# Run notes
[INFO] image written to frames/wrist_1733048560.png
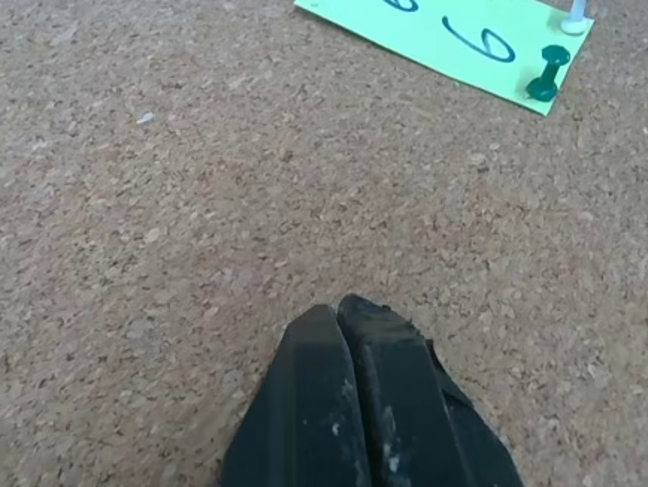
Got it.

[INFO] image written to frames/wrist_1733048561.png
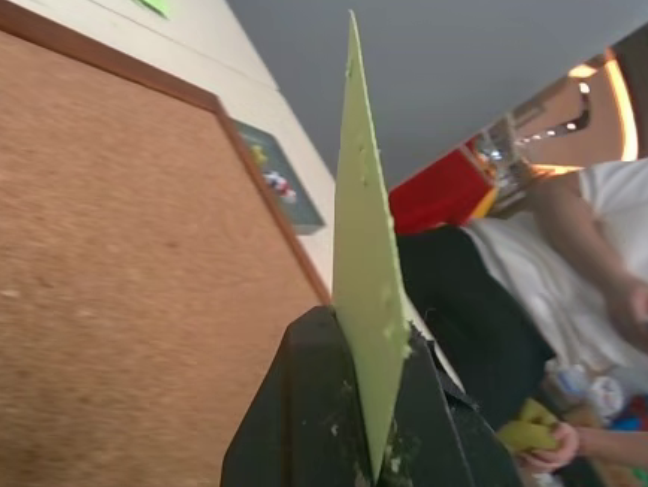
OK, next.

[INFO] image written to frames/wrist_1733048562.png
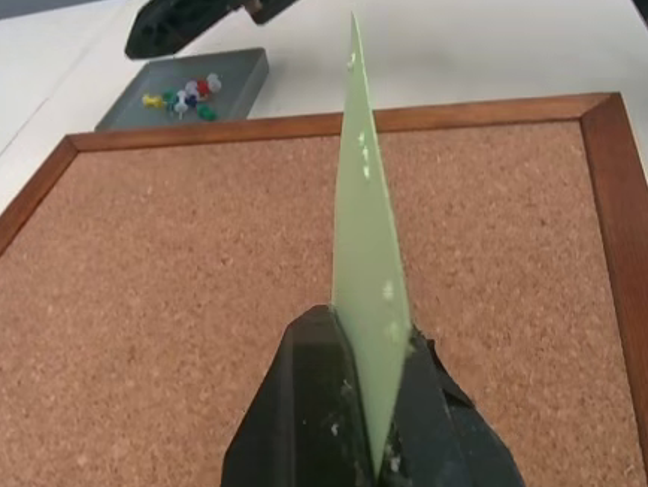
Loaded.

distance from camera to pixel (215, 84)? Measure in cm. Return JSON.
{"answer_cm": 36.5}
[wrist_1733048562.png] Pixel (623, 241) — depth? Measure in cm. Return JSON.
{"answer_cm": 20.6}
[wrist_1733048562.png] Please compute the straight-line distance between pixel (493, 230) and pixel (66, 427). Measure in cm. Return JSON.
{"answer_cm": 16.8}
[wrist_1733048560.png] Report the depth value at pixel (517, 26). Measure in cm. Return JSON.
{"answer_cm": 18.0}
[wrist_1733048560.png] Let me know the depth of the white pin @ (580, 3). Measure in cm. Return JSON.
{"answer_cm": 17.8}
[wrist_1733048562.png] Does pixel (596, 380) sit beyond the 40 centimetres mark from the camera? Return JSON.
{"answer": false}
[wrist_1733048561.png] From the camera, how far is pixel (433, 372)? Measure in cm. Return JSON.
{"answer_cm": 7.3}
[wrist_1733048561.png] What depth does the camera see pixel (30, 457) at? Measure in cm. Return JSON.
{"answer_cm": 13.0}
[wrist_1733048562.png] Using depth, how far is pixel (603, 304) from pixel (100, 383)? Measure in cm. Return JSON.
{"answer_cm": 17.2}
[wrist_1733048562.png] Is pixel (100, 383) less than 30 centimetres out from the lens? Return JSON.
{"answer": true}
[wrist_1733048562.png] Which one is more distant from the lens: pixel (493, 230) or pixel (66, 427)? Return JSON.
{"answer": "pixel (493, 230)"}
